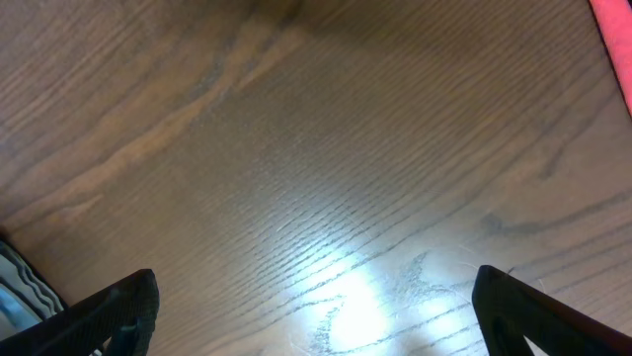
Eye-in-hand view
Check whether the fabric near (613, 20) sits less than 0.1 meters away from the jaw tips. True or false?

False.

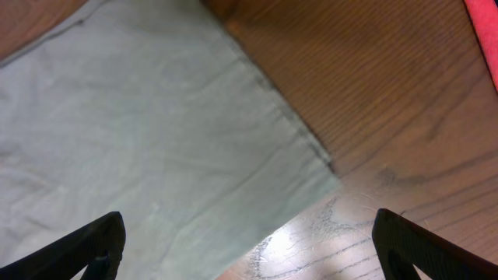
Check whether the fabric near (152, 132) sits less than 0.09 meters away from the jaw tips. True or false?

False.

